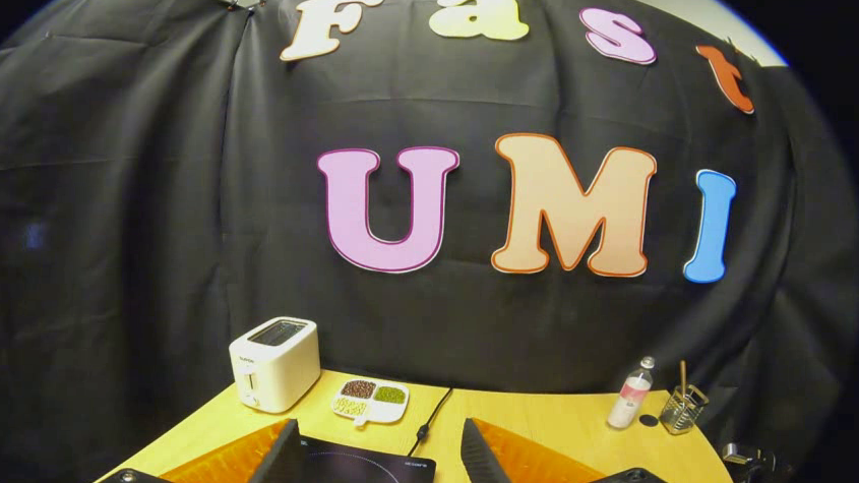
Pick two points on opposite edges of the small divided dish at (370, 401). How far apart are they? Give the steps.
Real size ≈ 15.7 cm
Edges: (332, 402), (407, 402)
Size in pixels = 407 - 332 = 75 px
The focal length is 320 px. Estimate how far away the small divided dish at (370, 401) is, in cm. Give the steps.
Depth = focal length × real size / size in pixels = 320 × 15.7 / 75 = 67.0 cm
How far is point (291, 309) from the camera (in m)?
0.78
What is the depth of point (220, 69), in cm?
62.4
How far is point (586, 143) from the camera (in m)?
0.49
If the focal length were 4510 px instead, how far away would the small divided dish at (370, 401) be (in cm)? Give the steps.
Depth = focal length × real size / size in pixels = 4510 × 15.7 / 75 = 944.1 cm
